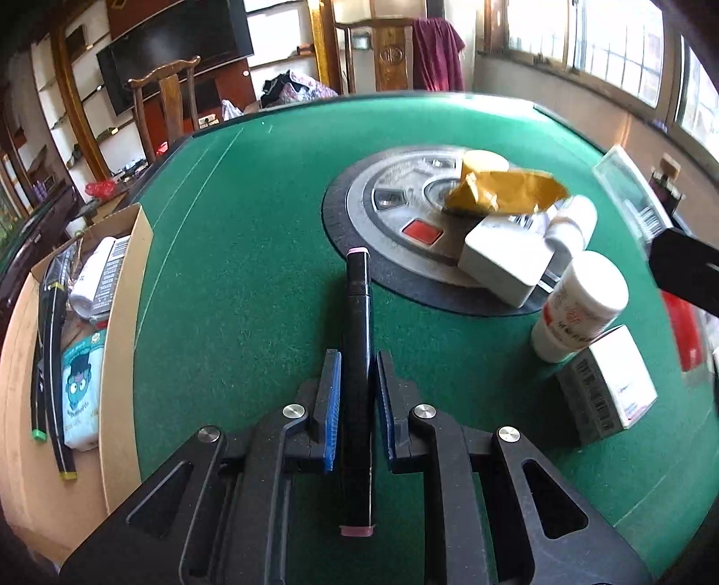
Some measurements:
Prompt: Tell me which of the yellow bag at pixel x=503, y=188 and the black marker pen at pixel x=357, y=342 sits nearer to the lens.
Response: That's the black marker pen.

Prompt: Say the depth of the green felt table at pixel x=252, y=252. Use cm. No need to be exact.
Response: Its depth is about 19 centimetres.

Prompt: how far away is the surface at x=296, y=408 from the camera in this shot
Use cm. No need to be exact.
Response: 8 centimetres or so.

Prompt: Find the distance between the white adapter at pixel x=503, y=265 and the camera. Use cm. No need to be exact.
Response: Maybe 13 centimetres.

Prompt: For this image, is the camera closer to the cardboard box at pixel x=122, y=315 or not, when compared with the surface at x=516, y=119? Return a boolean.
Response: true

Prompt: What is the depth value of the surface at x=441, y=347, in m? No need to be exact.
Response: Estimated at 0.13 metres.

